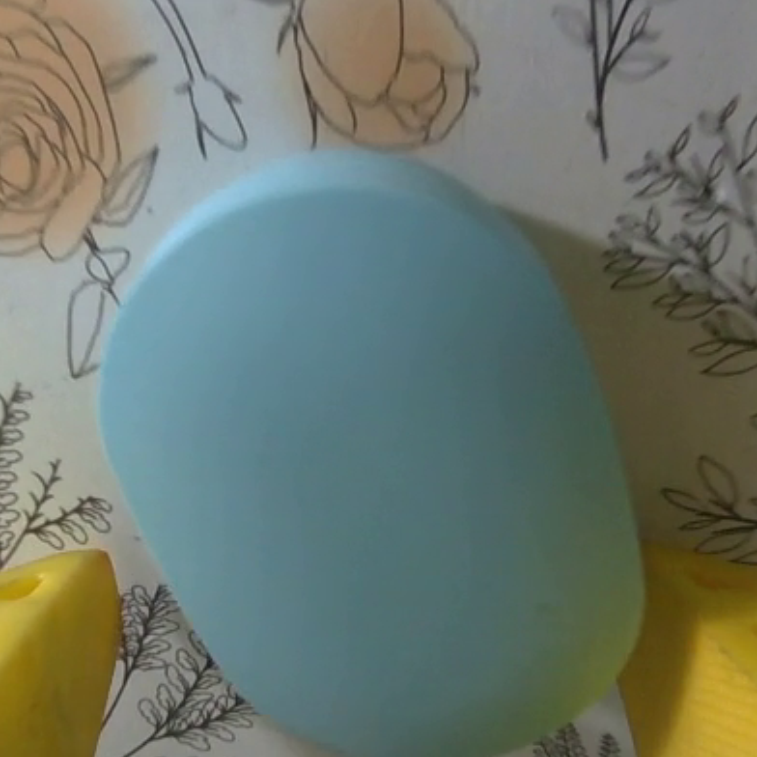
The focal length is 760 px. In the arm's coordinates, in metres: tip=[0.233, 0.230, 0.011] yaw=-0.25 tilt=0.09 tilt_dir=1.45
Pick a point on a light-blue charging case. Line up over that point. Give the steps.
Light-blue charging case: at (362, 452)
Going straight down, the gripper lands at: (362, 584)
Gap right in the picture ≈ 0.001 m
Gap up in the picture ≈ 0.029 m
Picture right, in the arm's axes = (cos(yaw), sin(yaw)) = (cos(-0.25), sin(-0.25)) = (0.969, -0.247)
Picture up, in the arm's axes = (-sin(yaw), cos(yaw)) = (0.247, 0.969)
Move = gap right · picture right + gap up · picture up = 0.001 · (0.969, -0.247) + 0.029 · (0.247, 0.969) = (0.008, 0.028) m
New position = tip + move = (0.233, 0.230) + (0.008, 0.028) = (0.241, 0.258) m
Length of the move = √(0.008² + 0.028²) = 0.029 m
Lined up to begin with (within 0.02 m)? 0.029 ≥ 0.02, so no
